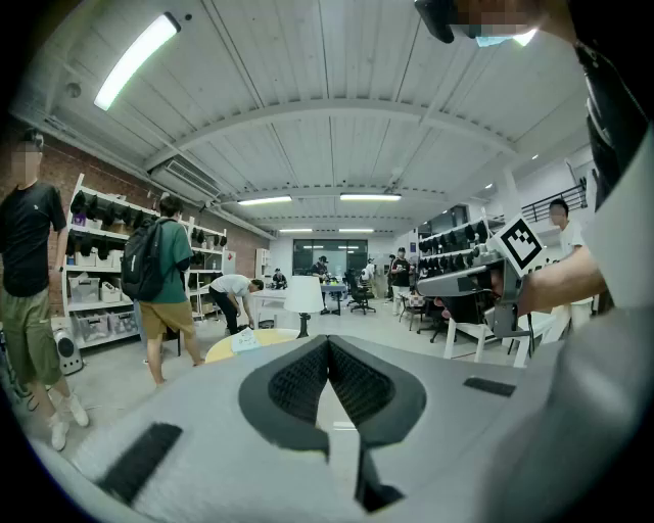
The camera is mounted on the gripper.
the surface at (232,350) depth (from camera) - 66cm.
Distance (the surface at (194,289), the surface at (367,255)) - 485cm.
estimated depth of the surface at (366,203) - 417cm.
